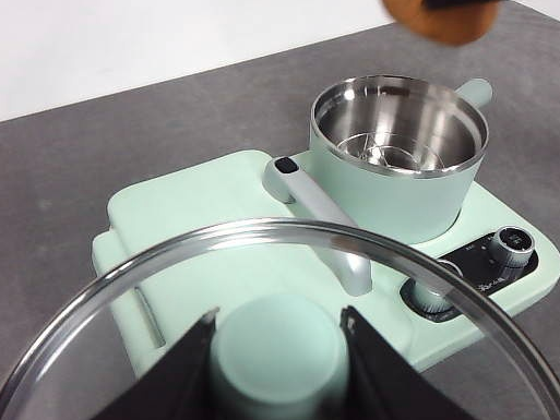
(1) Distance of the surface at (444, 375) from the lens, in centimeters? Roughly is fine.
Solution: About 42 centimeters.
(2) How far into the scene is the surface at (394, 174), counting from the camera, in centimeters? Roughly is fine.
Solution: About 40 centimeters.
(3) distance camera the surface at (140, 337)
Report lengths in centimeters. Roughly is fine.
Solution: About 36 centimeters.
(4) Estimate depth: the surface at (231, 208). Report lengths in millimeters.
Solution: It's 437 millimeters away.
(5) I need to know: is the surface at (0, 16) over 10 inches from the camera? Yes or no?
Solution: yes
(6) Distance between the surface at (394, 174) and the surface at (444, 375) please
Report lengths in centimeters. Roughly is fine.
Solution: Somewhere around 18 centimeters.
